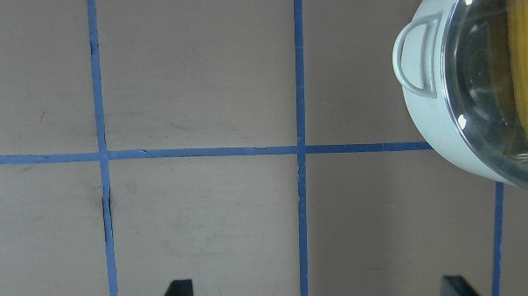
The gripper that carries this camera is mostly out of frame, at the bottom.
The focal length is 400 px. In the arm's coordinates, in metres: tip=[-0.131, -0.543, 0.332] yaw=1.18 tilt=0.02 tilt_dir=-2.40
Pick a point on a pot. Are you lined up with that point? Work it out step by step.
Pot: at (448, 44)
Spot straight below the gripper: (297, 162)
Error right in the image ≈ 0.129 m
Error up in the image ≈ 0.121 m
Image right, in the arm's axes = (cos(yaw), sin(yaw)) = (cos(1.18), sin(1.18)) = (0.381, 0.925)
Image up, in the arm's axes = (-sin(yaw), cos(yaw)) = (-0.925, 0.381)
Move = error right × image right + error up × image up = 0.129 × (0.381, 0.925) + 0.121 × (-0.925, 0.381) = (-0.063, 0.165) m
New position = tip + move = (-0.131, -0.543) + (-0.063, 0.165) = (-0.194, -0.378) m
Length of the move = √((-0.063)² + 0.165²) = 0.177 m
Lined up (within 0.02 m)? 0.177 ≥ 0.02, so no
